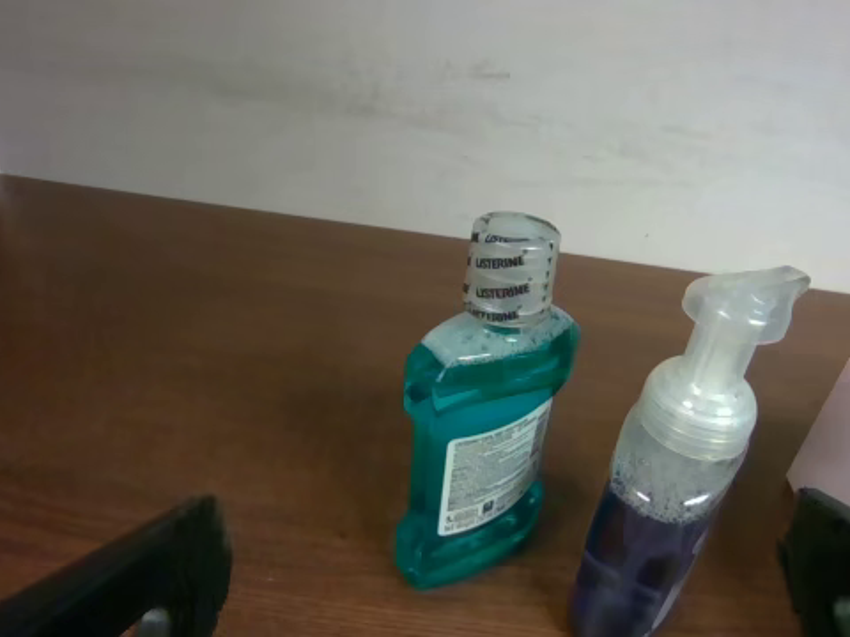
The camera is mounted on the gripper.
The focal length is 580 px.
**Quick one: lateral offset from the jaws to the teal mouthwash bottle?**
The left/right displacement of the teal mouthwash bottle relative to the tool tip is 8 millimetres to the left.

